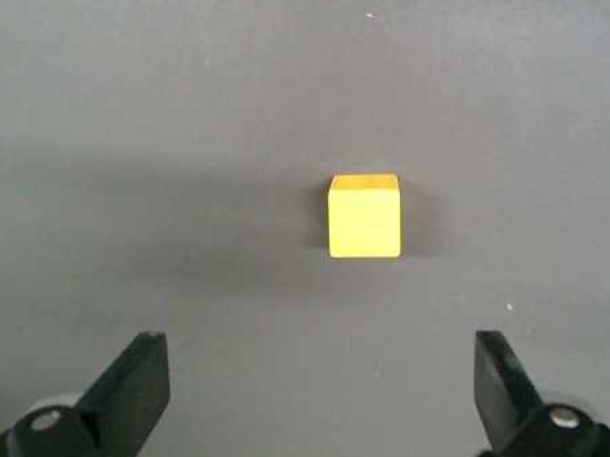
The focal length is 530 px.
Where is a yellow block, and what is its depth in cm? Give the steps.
Location: (363, 200)
Opposite edges: (364, 175), (364, 256)
Span in pixels = 256 - 175 = 81 px
Real span: about 6.0 cm
Depth = focal length * real span / span in pixels = 530 * 6.0 / 81 = 39.3 cm
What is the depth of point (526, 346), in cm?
43.4
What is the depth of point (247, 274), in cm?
43.4
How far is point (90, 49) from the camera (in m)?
0.41
